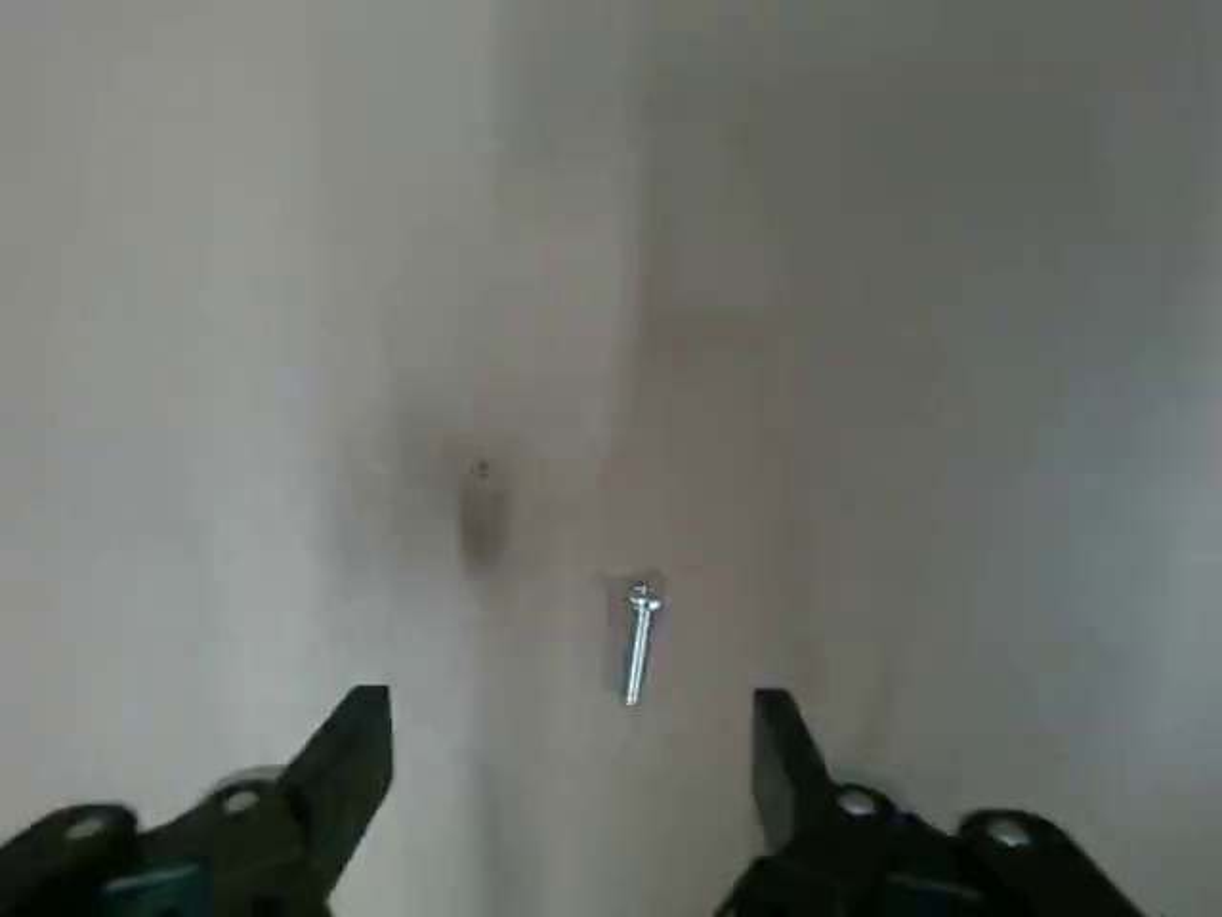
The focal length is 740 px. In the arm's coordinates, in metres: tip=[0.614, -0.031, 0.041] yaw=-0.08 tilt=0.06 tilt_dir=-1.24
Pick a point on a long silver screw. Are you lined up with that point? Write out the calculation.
Long silver screw: at (646, 600)
Going straight down, the gripper lands at: (581, 632)
Gap right in the picture ≈ 0.017 m
Gap up in the picture ≈ 0.009 m
Picture right, in the arm's axes = (cos(yaw), sin(yaw)) = (cos(-0.08), sin(-0.08)) = (0.997, -0.080)
Picture up, in the arm's axes = (-sin(yaw), cos(yaw)) = (0.080, 0.997)
Move = gap right × picture right + gap up × picture up = 0.017 × (0.997, -0.080) + 0.009 × (0.080, 0.997) = (0.018, 0.008) m
Goal = tip + move = (0.614, -0.031) + (0.018, 0.008) = (0.632, -0.023) m
Distance to move = √(0.018² + 0.008²) = 0.01970 m
Lined up (within 0.02 m)? 0.01970 < 0.02, so yes
